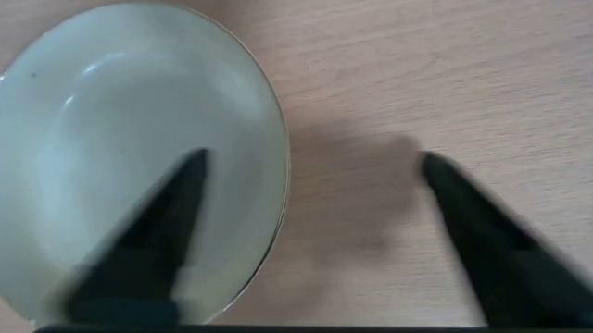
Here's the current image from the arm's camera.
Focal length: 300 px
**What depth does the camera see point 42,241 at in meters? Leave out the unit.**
0.139

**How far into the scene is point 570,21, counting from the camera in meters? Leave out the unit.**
0.120

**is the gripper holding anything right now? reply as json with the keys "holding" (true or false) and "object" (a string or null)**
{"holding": false, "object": null}

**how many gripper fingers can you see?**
there are two gripper fingers in view.

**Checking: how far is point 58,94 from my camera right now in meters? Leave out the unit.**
0.144

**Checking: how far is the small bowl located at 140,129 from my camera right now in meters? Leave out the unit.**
0.143

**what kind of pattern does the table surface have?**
it has a wood grain pattern with fine streaks.

